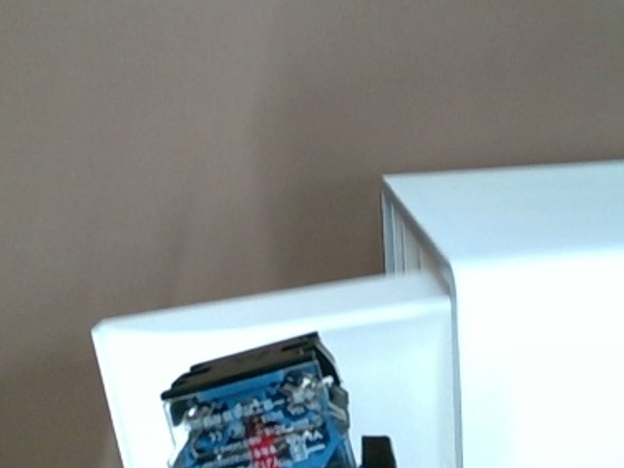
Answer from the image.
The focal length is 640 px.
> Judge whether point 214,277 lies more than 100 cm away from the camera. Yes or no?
no
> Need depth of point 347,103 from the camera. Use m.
Close to 0.558 m.
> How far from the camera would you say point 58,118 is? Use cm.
55.5 cm, roughly.
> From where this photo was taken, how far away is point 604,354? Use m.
Approximately 0.315 m.
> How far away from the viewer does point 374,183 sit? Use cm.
Somewhere near 57.4 cm.
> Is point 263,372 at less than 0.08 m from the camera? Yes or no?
no
